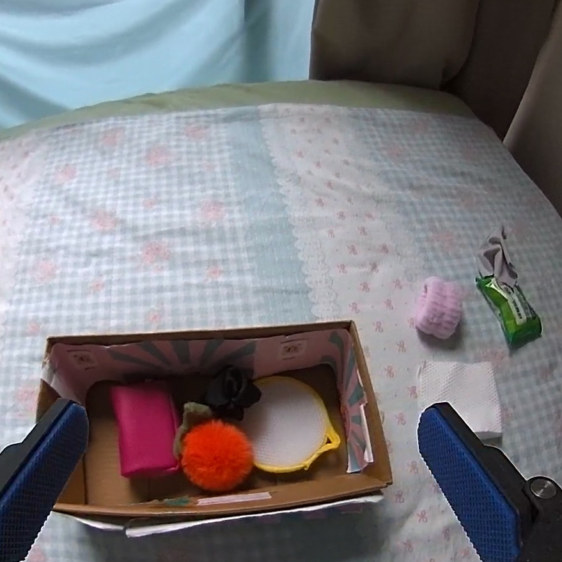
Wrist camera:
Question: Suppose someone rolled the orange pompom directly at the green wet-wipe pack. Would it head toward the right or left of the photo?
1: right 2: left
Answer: 1

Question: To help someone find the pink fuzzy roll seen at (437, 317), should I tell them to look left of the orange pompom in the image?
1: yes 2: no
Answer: 2

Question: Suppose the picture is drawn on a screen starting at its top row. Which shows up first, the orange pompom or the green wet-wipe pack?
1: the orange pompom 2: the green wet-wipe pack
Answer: 2

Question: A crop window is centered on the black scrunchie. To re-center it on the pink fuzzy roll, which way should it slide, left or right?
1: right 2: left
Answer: 1

